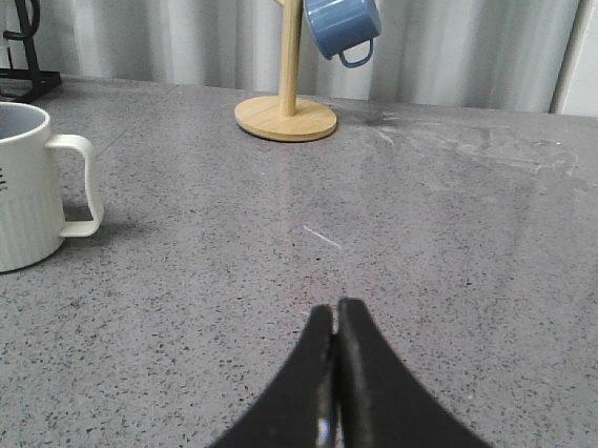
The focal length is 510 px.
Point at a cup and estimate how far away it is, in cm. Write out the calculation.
Position in the image: (342, 13)
Opposite edges: (314, 38), (377, 14)
Span in the image = sqrt((377 - 314)^2 + (38 - 14)^2) = 67 px
Real span ≈ 7.3 cm
Depth = focal length * real span / span in the image = 510 * 7.3 / 67 = 55.6 cm
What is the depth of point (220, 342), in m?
0.304
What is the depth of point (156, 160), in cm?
51.6
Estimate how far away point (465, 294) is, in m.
0.361
